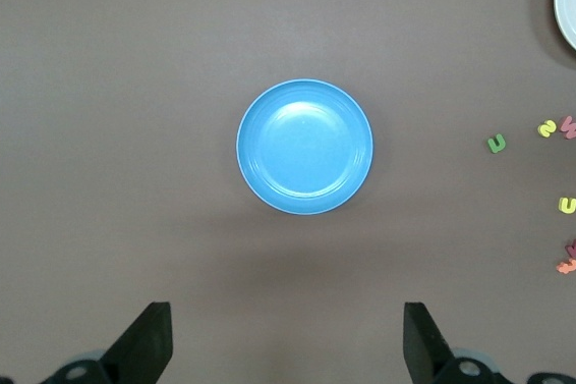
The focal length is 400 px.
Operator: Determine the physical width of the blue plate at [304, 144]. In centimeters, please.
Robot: 20 cm
